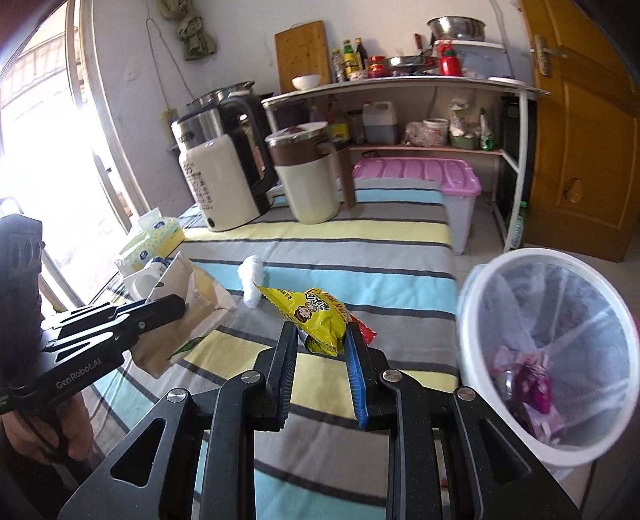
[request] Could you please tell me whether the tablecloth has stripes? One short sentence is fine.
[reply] Yes, the tablecloth is striped.
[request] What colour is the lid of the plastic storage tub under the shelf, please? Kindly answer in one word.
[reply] Pink
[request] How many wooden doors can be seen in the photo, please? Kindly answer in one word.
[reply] One
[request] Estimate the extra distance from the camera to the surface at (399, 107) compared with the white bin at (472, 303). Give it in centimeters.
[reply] 80.7
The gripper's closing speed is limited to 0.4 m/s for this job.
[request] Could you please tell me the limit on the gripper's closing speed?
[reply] 0.4 m/s
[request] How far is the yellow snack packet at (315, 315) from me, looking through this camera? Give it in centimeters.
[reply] 12.3
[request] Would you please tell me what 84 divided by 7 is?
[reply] It is 12.
